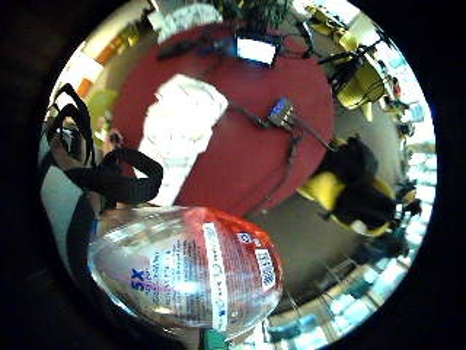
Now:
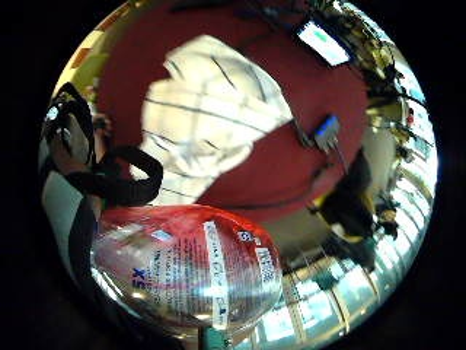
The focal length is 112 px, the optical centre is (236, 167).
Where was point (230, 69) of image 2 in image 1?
[191, 90]
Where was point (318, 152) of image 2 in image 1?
[279, 131]
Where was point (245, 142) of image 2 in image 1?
[205, 129]
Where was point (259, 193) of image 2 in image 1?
[234, 177]
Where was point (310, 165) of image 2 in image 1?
[278, 145]
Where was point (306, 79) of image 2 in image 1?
[252, 81]
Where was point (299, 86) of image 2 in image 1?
[246, 88]
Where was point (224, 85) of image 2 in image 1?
[188, 98]
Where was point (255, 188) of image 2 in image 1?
[229, 173]
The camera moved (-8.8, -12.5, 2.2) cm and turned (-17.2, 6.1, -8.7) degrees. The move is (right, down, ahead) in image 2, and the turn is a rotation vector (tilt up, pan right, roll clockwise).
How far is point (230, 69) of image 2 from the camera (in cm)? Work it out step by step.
Match in image 1: (191, 90)
Lens distortion: too large to triangulate
Depth ≈ 12.4 cm
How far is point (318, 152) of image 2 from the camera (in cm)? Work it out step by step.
Match in image 1: (279, 131)
Lens distortion: too large to triangulate
Depth ≈ 24.2 cm
